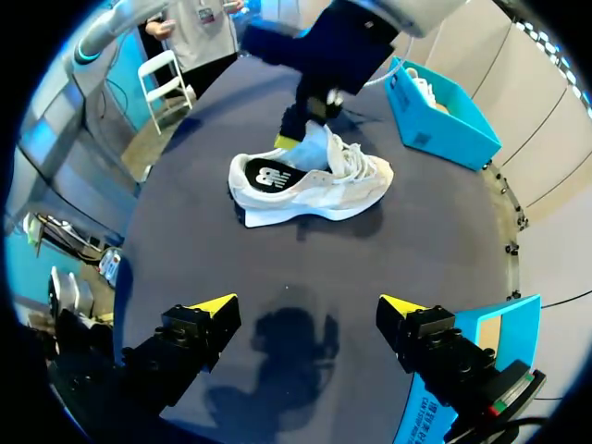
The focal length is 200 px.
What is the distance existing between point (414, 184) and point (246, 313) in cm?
42.6

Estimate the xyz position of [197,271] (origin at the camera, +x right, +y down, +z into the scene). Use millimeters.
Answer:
(-196, 77, 296)

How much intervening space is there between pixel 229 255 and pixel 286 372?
0.217 meters

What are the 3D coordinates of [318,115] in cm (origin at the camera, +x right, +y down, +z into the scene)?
(0.7, -8.3, 12.7)

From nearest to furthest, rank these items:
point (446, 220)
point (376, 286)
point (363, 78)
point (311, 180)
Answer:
point (363, 78) < point (311, 180) < point (376, 286) < point (446, 220)

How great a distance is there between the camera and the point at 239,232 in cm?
32.6

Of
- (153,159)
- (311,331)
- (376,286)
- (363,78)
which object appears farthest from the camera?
(153,159)

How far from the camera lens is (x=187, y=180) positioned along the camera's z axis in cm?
36.0

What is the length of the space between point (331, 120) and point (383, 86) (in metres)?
0.358

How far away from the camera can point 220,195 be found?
1.148ft

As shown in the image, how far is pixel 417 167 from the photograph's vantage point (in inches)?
16.04

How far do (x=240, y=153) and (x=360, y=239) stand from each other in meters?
0.309

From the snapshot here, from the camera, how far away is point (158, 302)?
0.872ft

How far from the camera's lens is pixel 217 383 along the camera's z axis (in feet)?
0.743

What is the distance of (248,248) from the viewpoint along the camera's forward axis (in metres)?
0.317

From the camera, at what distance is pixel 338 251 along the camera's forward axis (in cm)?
32.5

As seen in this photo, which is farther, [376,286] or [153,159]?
[153,159]

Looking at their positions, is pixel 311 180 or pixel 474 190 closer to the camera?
pixel 311 180

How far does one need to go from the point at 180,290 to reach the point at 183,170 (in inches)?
10.52

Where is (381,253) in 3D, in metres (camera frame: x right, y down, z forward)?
(0.128, 0.047, 0.326)

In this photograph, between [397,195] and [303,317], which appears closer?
[303,317]

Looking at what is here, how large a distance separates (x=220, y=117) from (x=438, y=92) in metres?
0.805

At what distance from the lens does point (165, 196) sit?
344 millimetres
